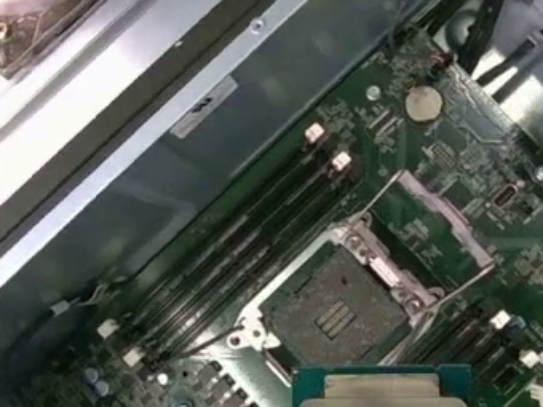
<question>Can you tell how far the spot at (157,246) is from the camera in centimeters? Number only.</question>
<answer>34.8</answer>
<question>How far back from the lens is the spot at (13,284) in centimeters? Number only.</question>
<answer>25.0</answer>
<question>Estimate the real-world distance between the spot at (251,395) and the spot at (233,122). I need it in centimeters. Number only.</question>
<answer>14.8</answer>
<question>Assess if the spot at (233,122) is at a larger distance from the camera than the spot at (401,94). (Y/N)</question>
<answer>N</answer>
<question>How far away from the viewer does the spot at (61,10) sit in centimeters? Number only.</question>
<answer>38.8</answer>
